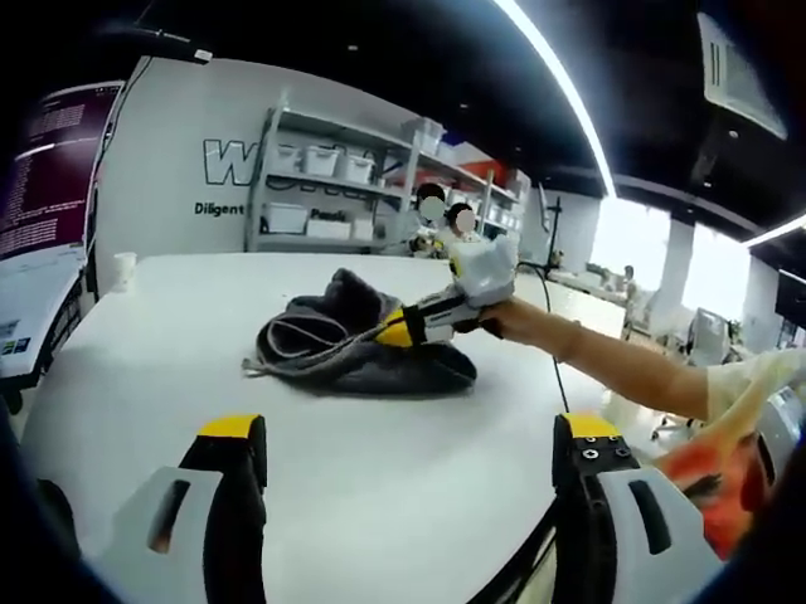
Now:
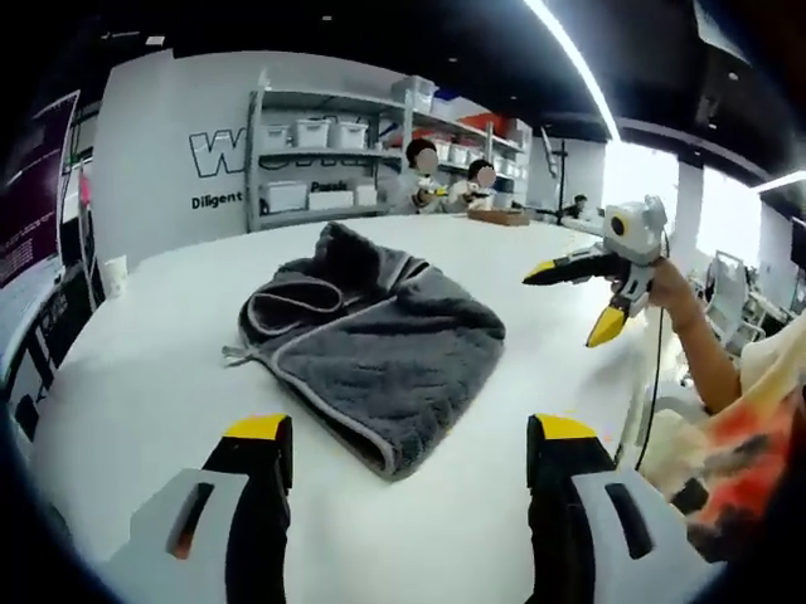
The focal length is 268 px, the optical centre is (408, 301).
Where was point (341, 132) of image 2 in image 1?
[348, 164]
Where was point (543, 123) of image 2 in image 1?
[542, 176]
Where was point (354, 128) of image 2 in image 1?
[361, 163]
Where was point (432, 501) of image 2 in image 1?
[413, 494]
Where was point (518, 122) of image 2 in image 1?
[518, 173]
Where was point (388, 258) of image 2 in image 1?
[386, 304]
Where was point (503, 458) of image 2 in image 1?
[467, 470]
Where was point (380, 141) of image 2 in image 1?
[384, 178]
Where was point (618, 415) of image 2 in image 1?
hidden
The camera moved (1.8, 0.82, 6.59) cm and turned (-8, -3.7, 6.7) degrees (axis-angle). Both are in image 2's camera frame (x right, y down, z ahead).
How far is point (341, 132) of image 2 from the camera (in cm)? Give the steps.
Match in image 1: (348, 164)
Lens distortion: too large to triangulate
Depth by eye ≈ 191.8 cm
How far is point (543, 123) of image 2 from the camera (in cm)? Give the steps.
Match in image 1: (542, 176)
Lens distortion: too large to triangulate
Depth by eye ≈ 408.0 cm
